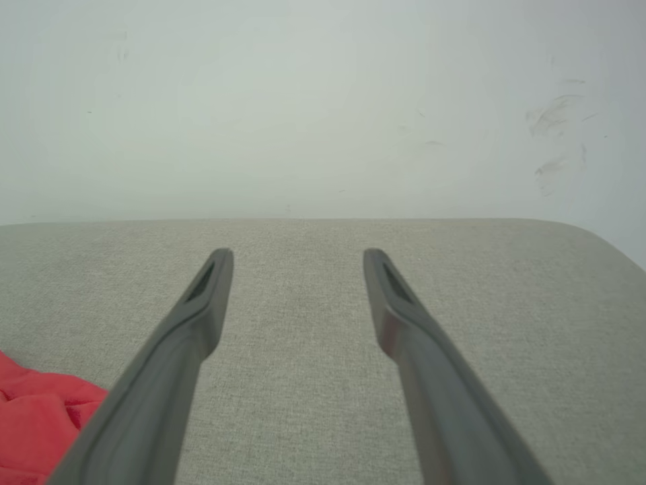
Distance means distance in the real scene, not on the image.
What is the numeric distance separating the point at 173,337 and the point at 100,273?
400 millimetres

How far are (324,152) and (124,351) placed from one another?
0.464m

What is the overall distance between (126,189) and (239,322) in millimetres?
543

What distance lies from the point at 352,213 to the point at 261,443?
1.660ft

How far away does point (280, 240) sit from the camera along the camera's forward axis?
44.9cm

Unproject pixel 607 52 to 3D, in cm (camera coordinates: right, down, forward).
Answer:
(43.8, -29.2, 51.6)

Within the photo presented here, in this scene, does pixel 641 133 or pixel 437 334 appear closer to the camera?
pixel 437 334

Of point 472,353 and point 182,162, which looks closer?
point 472,353

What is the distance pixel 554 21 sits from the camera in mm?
501

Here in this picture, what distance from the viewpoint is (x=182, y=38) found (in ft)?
1.738

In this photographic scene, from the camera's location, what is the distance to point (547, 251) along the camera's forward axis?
417 mm

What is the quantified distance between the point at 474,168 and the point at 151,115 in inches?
23.97

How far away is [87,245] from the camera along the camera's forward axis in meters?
0.456

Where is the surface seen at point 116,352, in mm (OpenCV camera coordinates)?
(-187, 100, 283)

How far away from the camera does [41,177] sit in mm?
680

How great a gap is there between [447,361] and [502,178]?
64.4cm

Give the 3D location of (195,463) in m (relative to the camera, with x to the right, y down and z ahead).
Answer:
(-0.085, 0.147, 0.212)

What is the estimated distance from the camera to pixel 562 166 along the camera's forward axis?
60.6cm

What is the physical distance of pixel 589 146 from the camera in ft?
1.925

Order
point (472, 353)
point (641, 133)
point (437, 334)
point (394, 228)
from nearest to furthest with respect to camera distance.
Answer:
point (437, 334), point (472, 353), point (394, 228), point (641, 133)

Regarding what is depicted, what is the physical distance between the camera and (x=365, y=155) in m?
0.618

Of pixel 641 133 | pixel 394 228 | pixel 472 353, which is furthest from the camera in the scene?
pixel 641 133
